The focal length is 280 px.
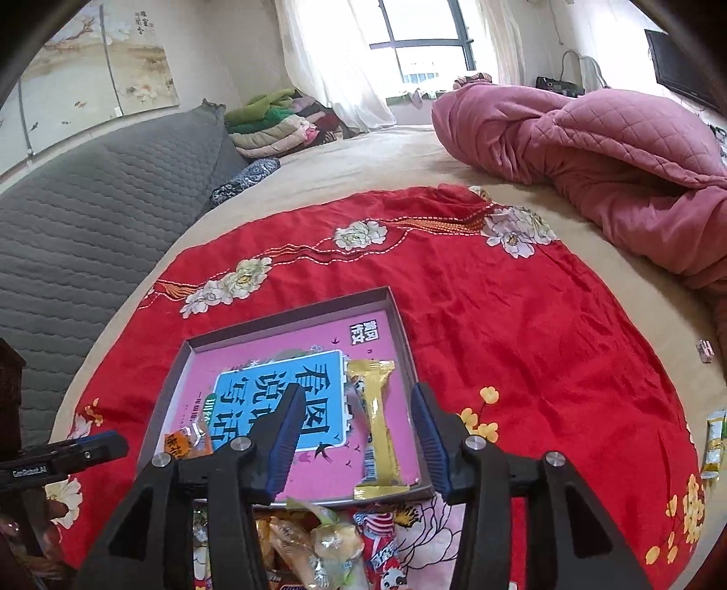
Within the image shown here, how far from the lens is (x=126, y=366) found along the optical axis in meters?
0.373

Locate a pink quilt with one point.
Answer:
(591,150)

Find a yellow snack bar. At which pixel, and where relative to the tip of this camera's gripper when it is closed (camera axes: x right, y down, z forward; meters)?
[377, 431], offset (0.012, 0.046, 0.060)

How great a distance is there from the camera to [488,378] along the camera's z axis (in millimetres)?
232

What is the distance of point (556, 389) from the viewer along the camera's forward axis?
0.681 ft

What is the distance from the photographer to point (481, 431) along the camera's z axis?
0.201 metres

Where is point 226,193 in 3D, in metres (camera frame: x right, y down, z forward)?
(-0.609, -0.564, 1.072)

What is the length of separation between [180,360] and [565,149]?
779 mm

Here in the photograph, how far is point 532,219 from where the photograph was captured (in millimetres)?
386

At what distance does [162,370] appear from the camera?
13.44 inches

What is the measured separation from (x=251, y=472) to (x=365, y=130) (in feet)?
8.511

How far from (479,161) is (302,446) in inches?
27.53

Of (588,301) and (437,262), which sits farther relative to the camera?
(437,262)

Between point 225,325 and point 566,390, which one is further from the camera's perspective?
point 225,325

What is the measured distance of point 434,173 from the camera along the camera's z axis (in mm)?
683

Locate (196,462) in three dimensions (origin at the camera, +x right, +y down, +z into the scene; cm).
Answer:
(-5.2, 4.6, 6.8)

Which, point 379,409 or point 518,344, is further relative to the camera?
point 518,344

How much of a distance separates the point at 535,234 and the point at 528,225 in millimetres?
19

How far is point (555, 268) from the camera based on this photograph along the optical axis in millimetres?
321
